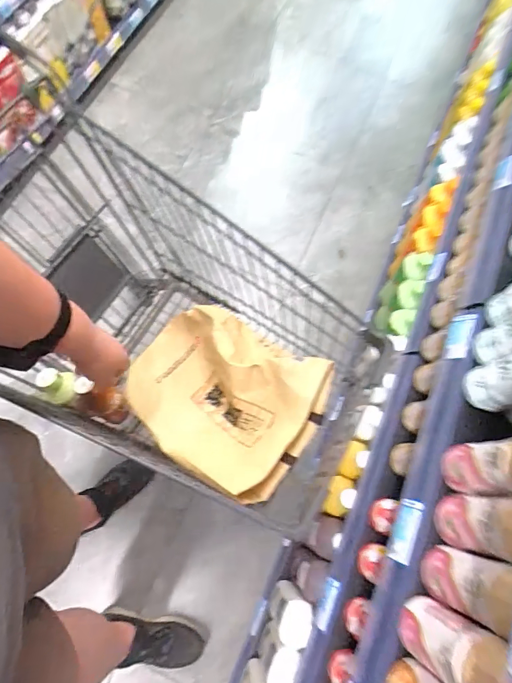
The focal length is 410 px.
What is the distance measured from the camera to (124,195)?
31.56 inches

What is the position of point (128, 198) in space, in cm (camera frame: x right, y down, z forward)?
(-25.2, -28.2, 79.8)

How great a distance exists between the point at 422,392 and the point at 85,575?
3.251 feet

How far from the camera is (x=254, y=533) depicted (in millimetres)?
1176

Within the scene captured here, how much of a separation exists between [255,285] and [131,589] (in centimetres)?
91.5

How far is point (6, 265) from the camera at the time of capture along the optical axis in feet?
1.258

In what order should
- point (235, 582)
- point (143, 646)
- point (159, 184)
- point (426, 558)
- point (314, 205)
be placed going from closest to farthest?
point (426, 558), point (159, 184), point (143, 646), point (235, 582), point (314, 205)

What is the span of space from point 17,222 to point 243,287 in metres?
0.406

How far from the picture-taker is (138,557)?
1137 mm

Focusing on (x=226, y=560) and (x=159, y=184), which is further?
(x=226, y=560)

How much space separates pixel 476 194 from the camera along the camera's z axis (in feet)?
3.081

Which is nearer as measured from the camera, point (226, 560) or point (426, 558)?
point (426, 558)

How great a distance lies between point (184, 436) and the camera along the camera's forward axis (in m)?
0.866

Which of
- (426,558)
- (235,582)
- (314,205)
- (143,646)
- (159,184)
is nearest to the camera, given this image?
(426,558)

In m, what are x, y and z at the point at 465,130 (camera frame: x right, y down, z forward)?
(0.638, -0.641, 1.232)

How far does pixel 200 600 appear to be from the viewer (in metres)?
1.117

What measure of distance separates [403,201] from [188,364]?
108.7 cm

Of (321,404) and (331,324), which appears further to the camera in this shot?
(321,404)

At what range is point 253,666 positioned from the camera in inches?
36.05

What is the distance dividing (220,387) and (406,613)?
495mm

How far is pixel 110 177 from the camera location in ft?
2.558

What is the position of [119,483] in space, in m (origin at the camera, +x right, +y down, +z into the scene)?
(-0.381, 0.394, 1.129)

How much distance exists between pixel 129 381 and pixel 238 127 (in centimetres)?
118.2
